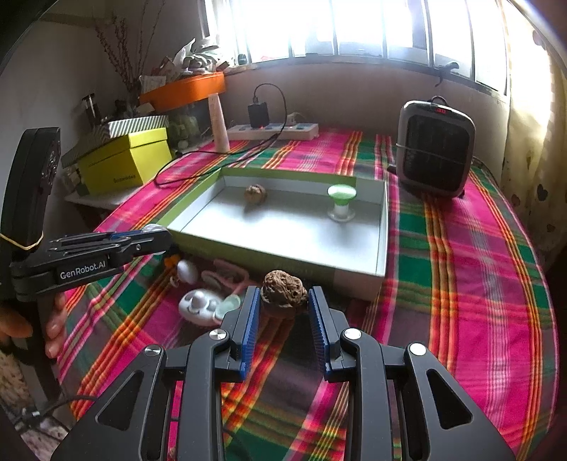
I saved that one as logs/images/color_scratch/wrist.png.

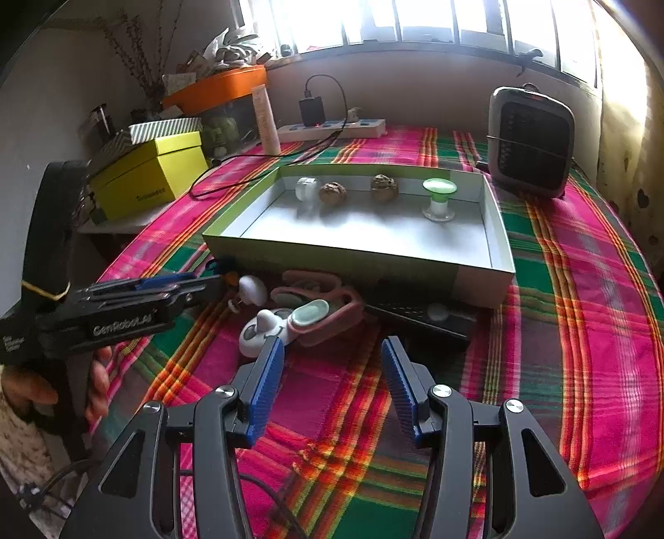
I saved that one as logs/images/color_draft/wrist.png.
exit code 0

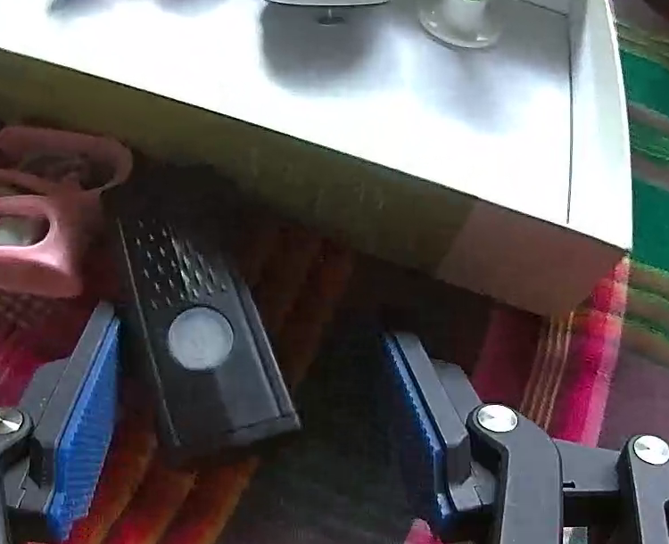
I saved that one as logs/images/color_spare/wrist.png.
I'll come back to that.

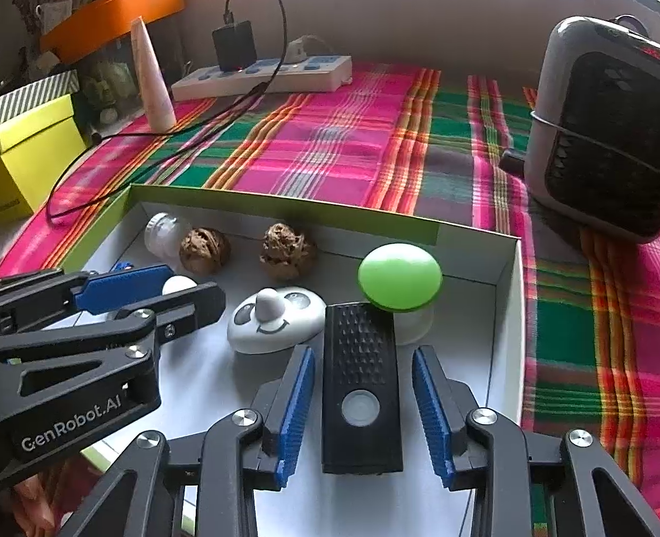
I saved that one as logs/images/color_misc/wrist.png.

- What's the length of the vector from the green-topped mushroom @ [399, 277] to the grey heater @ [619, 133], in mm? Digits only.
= 148
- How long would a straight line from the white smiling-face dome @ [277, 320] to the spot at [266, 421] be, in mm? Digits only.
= 55
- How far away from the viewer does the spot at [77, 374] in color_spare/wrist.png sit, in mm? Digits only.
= 87
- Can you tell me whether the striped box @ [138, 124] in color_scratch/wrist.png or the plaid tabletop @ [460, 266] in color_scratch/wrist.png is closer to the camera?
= plaid tabletop
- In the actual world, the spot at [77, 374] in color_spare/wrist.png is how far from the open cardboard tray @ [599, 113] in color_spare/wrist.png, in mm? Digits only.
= 149
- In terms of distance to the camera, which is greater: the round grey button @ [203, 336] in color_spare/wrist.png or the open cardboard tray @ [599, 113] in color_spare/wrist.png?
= open cardboard tray
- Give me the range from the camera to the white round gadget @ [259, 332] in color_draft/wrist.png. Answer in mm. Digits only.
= 145
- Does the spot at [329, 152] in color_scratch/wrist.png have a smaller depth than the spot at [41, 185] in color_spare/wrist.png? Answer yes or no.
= no
